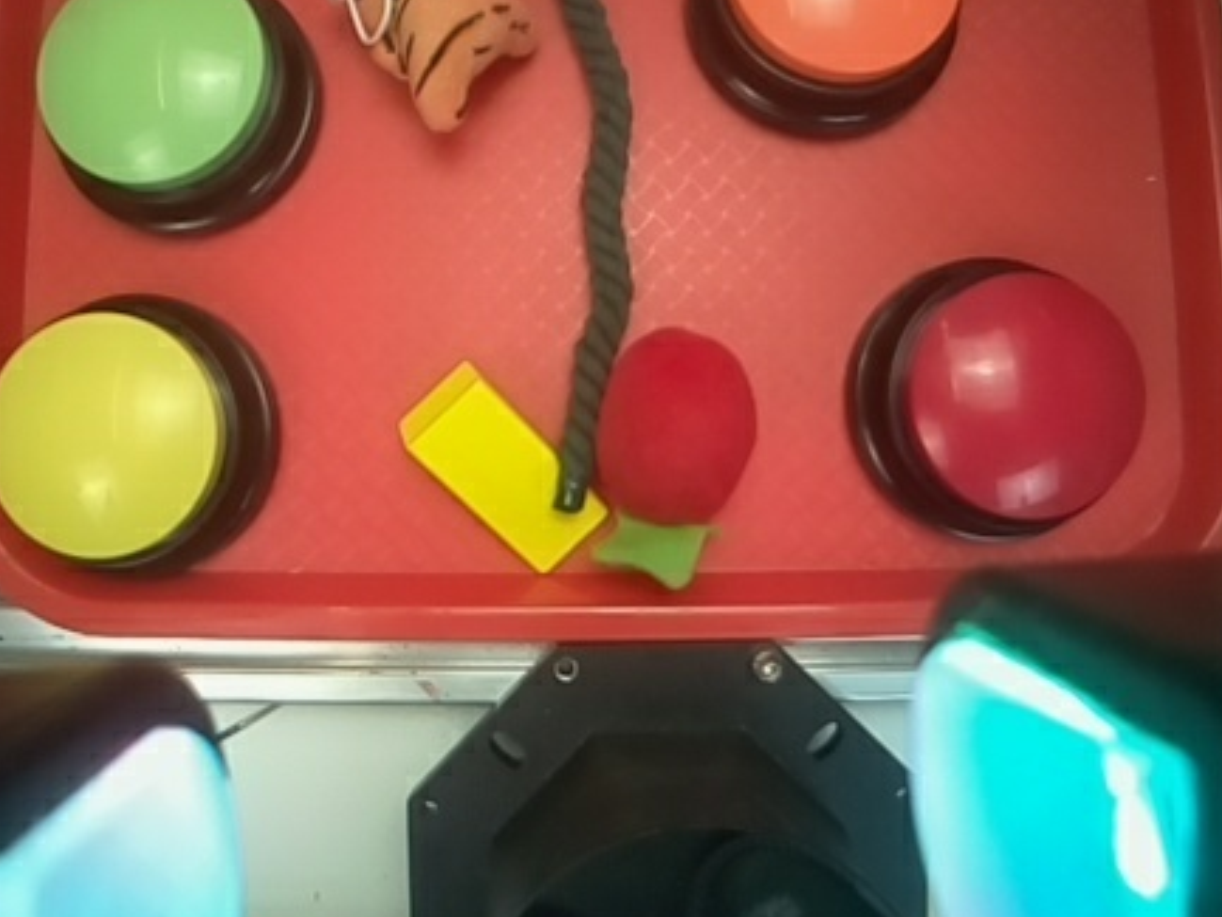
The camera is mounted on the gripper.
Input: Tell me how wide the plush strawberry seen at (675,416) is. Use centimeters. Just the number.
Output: 4.0
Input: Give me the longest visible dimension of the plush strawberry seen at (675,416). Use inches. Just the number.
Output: 2.7
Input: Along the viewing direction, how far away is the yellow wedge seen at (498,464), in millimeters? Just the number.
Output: 282
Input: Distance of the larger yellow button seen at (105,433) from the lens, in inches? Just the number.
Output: 10.0
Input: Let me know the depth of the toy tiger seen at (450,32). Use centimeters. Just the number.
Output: 26.4
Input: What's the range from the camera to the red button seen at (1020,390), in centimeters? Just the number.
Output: 25.5
